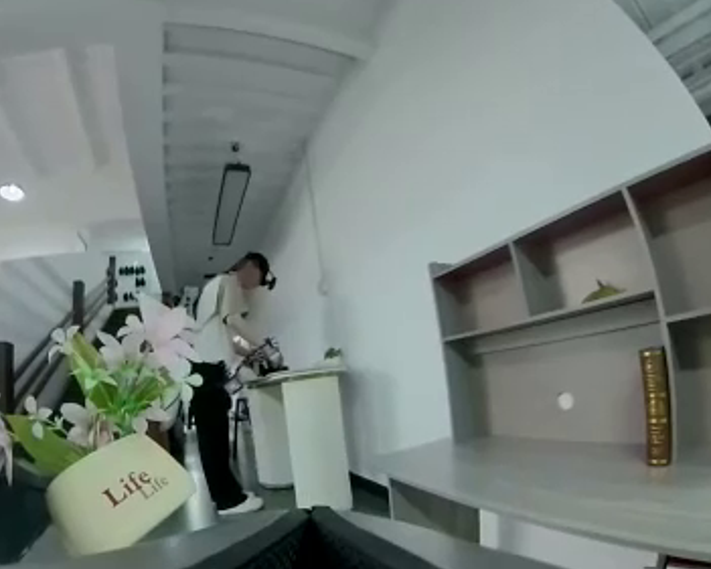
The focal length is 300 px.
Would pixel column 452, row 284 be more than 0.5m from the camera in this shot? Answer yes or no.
Yes.
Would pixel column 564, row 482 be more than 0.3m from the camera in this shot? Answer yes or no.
Yes.
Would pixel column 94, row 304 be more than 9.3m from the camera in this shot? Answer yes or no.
No.
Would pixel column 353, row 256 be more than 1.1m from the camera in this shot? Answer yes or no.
Yes.
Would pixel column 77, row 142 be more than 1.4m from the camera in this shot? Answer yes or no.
Yes.
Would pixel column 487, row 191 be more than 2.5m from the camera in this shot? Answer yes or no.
No.
